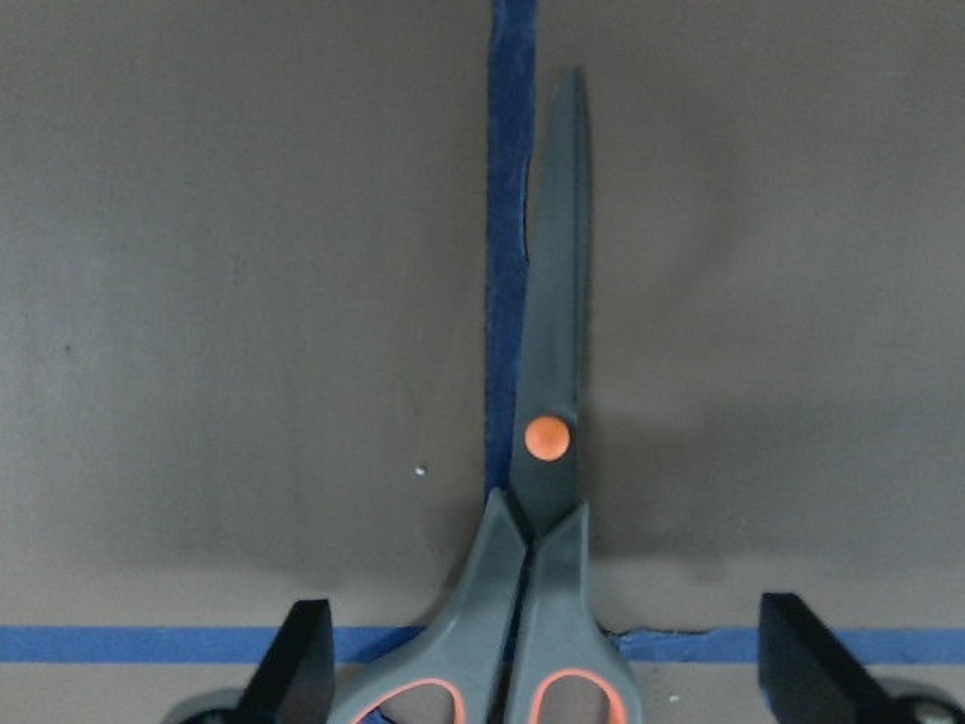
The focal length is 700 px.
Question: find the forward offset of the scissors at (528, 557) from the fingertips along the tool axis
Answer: 15 mm from the fingertips.

